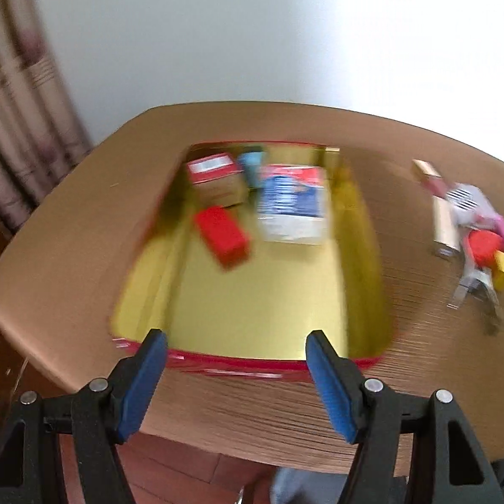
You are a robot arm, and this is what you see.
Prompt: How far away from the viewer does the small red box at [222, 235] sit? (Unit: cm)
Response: 25.0

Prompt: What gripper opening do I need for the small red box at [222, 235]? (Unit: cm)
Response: 3.6

